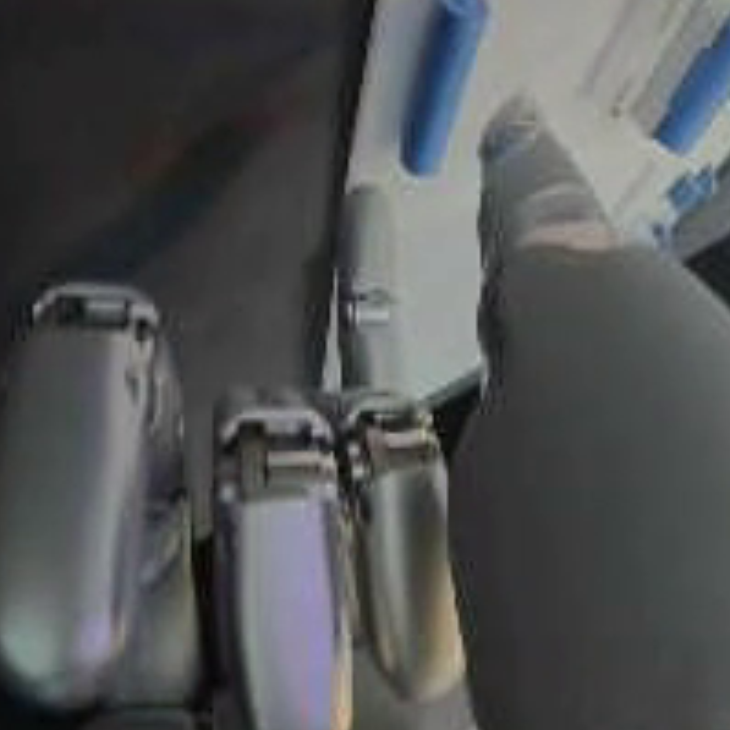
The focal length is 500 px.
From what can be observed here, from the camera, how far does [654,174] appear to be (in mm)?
288

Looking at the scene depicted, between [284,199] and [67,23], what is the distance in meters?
0.086

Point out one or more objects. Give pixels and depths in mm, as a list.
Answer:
- bar (445, 71): 125 mm

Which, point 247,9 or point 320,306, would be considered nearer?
point 247,9

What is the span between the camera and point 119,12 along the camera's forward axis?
0.300ft

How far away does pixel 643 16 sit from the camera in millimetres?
151

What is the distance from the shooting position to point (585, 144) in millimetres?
215

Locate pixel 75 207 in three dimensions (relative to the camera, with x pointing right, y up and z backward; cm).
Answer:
(-8.0, 3.3, -12.2)

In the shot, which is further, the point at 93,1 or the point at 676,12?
the point at 676,12

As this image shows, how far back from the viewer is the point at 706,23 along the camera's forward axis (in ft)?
0.485

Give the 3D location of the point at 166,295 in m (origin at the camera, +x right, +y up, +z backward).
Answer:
(-0.069, 0.018, -0.166)

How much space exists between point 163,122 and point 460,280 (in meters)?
0.176

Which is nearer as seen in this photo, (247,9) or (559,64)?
(247,9)

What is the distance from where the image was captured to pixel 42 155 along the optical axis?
0.106m

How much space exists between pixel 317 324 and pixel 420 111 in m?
0.115

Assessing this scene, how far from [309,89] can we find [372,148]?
31 mm

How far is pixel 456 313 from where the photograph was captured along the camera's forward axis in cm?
29.1

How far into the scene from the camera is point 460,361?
374 mm
